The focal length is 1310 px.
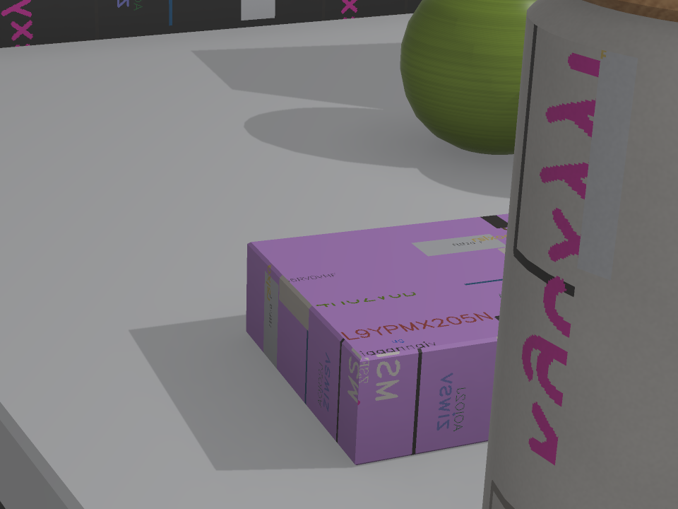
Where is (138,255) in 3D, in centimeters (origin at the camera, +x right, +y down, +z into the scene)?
(-6.6, 0.0, 43.1)

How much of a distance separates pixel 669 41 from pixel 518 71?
12.77 inches

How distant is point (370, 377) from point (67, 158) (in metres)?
0.261

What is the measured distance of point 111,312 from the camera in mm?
387

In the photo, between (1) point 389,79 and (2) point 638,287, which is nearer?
(2) point 638,287

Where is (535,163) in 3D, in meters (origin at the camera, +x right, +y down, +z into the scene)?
(0.032, -0.015, 0.212)

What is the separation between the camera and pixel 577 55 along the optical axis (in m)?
0.197

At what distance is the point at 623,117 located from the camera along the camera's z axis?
0.193 m

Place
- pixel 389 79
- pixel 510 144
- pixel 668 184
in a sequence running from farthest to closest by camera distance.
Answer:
pixel 389 79
pixel 510 144
pixel 668 184

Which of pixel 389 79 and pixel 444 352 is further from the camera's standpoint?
pixel 389 79

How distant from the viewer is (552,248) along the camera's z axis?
0.210 meters

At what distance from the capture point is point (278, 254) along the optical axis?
35.8 centimetres

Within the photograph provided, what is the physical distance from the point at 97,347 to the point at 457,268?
0.102 metres

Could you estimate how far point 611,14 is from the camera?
19.6 centimetres

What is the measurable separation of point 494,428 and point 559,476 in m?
0.022

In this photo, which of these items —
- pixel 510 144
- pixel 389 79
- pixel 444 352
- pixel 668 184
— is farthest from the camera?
pixel 389 79

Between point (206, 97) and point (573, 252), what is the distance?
43.7cm

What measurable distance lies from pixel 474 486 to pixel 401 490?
1.7 cm

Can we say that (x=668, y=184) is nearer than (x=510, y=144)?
Yes

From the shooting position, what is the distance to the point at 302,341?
0.333 m

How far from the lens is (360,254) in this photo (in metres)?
0.361

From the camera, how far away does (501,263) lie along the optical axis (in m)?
0.358

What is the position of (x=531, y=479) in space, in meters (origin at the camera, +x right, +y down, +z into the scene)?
(0.033, 0.039, 0.224)
